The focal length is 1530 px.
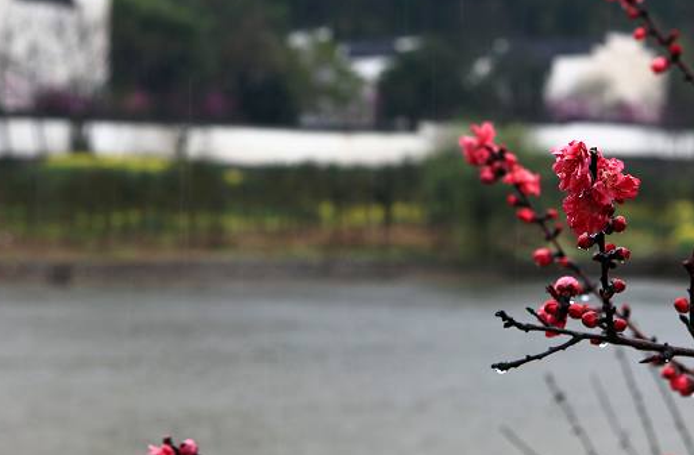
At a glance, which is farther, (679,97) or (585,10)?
(585,10)

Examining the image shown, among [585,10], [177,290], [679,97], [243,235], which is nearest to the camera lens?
[177,290]

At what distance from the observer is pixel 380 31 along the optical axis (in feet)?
110

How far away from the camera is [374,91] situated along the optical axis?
2769cm

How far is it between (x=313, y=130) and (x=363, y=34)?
29.5ft

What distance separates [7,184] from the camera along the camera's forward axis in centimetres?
2272

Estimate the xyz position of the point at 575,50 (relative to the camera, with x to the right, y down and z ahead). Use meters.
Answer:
(4.69, -3.62, 31.19)

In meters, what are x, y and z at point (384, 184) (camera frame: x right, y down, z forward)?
(0.60, -0.69, 24.56)

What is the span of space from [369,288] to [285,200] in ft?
9.10

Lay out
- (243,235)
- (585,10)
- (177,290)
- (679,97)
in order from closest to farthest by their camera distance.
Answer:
(177,290), (243,235), (679,97), (585,10)

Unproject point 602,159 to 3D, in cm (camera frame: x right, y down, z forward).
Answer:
(13, -3, 77)

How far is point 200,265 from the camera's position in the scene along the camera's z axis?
20.1 meters

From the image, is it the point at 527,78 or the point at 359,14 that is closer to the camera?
the point at 527,78

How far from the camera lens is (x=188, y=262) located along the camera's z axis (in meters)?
20.3

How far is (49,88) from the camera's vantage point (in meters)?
26.3

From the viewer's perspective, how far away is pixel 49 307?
54.8 ft

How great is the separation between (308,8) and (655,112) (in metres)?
9.73

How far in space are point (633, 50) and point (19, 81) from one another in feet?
40.7

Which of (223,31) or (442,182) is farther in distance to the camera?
(223,31)

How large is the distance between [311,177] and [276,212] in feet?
5.70

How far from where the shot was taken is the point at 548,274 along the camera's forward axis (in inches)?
735

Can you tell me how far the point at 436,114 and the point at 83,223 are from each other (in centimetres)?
744

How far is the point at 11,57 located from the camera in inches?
1044
